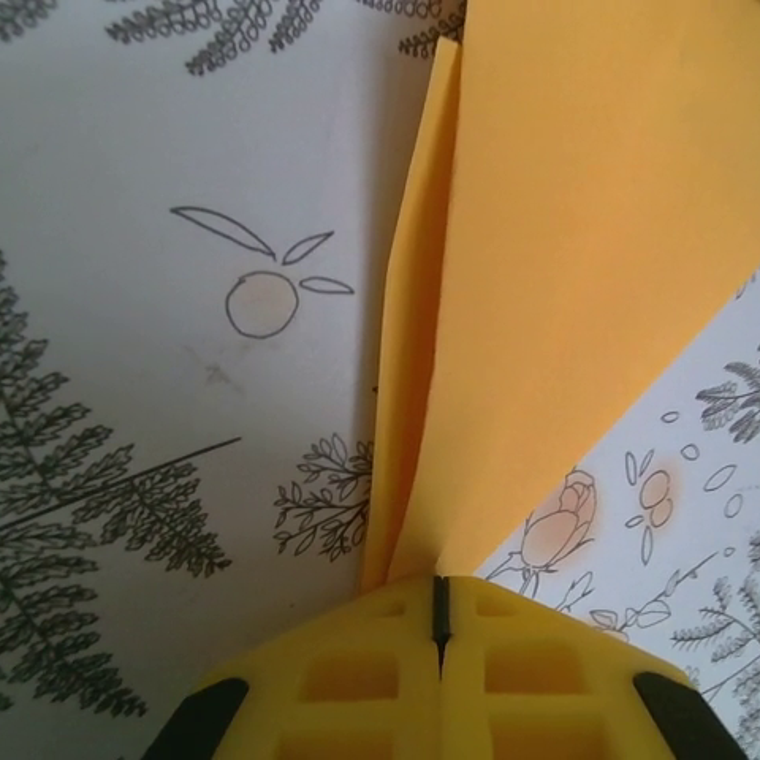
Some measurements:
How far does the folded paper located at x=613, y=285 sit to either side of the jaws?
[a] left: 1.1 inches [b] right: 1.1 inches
[b]
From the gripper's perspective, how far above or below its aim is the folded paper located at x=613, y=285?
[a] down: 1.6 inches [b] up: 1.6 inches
[b]
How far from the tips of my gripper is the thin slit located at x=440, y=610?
0.7 inches.
